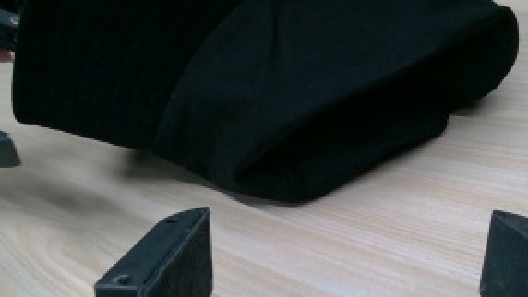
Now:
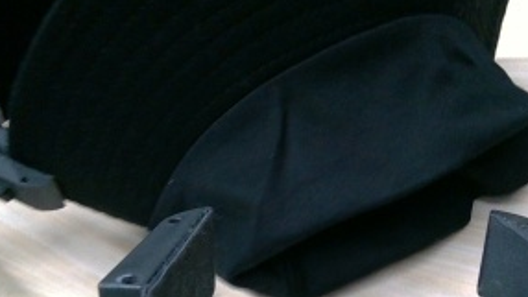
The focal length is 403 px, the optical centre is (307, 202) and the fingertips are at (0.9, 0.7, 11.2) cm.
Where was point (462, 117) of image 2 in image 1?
[435, 14]
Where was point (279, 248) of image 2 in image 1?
[279, 136]
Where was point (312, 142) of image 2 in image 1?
[303, 40]
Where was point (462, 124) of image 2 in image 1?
[435, 19]
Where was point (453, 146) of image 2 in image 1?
[428, 37]
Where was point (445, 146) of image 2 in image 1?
[421, 37]
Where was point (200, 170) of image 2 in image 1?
[201, 79]
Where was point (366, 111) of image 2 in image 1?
[349, 13]
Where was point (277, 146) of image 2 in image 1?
[271, 47]
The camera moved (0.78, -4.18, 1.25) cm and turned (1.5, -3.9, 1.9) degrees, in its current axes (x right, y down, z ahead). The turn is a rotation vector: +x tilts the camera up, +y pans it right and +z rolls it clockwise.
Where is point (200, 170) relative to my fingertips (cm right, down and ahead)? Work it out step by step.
Same point in image 1: (201, 79)
Lens distortion: small
Corrected for the turn = (201, 79) rotated by (-1.5, 3.9, -1.9) degrees = (227, 95)
Disparity in y = 95 - 170 = -75 px
Pixels from centre = 95 - 202 = -107 px
Depth = (focal length * move down - pixels from centre * move ahead) / disparity = (403 * (-4.18) - (-107) * 1.25) / (-75) = (-1684.54 - (-133.75)) / (-75) = -1550.79 / (-75) = 20.7 cm
Right of the camera = (x - centre x) * depth / focal length = (200 - 307) * 20.7 / 403 = -5.5 cm
Down from the camera = (y - centre y) * depth / focal length = (170 - 202) * 20.7 / 403 = -1.6 cm
From the fingertips = (right, down, depth) - fingertips = (-5.5, -1.6, 20.7) - (0.9, 0.7, 11.2) = (-6.4, -2.3, 9.5) cm
Is that point where the fingertips would close? no
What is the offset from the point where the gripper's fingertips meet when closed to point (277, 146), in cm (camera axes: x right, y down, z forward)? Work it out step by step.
Same point in image 1: (271, 47)
Lens distortion: small
Corrected for the turn = (271, 47) rotated by (-1.5, 3.9, -1.9) degrees = (294, 60)
Disparity in y = 60 - 146 = -86 px
Pixels from centre = 60 - 202 = -142 px
Depth = (focal length * move down - pixels from centre * move ahead) / disparity = (403 * (-4.18) - (-142) * 1.25) / (-86) = (-1684.54 - (-177.5)) / (-86) = -1507.04 / (-86) = 17.5 cm
Right of the camera = (x - centre x) * depth / focal length = (277 - 307) * 17.5 / 403 = -1.3 cm
Down from the camera = (y - centre y) * depth / focal length = (146 - 202) * 17.5 / 403 = -2.4 cm
From the fingertips = (right, down, depth) - fingertips = (-1.3, -2.4, 17.5) - (0.9, 0.7, 11.2) = (-2.2, -3.1, 6.3) cm
Is that point where the fingertips would close? no
